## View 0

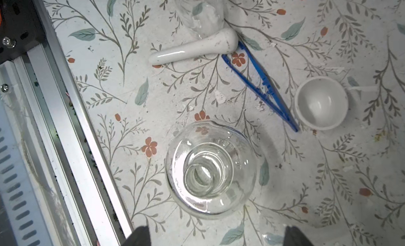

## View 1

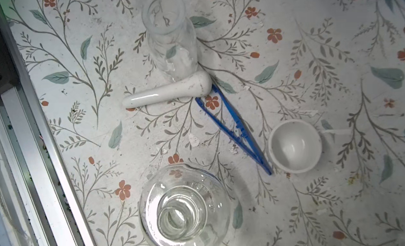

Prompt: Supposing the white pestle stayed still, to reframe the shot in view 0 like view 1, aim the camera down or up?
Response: Up

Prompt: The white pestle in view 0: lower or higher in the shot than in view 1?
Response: Higher

